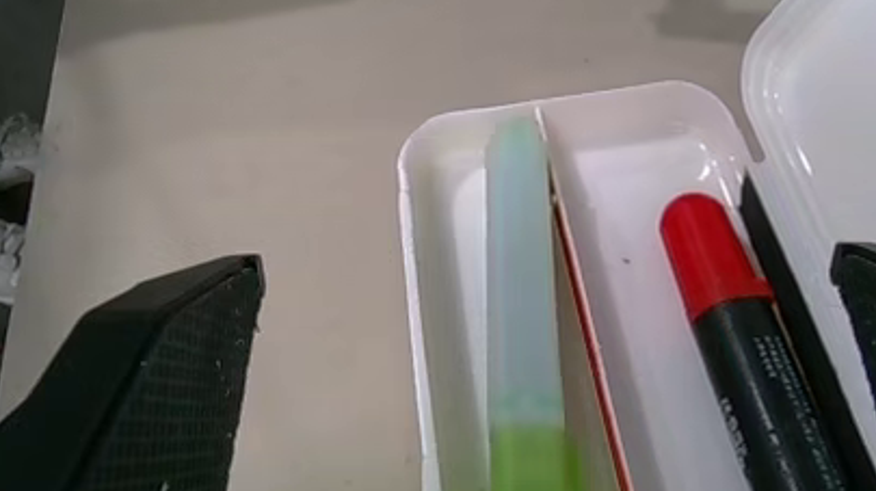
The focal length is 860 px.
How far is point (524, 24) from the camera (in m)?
0.268
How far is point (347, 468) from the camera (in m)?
0.193
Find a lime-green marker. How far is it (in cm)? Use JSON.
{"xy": [531, 448], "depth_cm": 16.5}
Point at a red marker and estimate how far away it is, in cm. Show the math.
Pixel: (771, 366)
Edges: (748, 481), (831, 448)
Size in pixels = sqrt((831 - 748)^2 + (481 - 448)^2) = 89 px
Actual size: about 1.7 cm
Depth = focal length * actual size / size in pixels = 860 * 1.7 / 89 = 16.4 cm
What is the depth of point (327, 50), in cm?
26.5
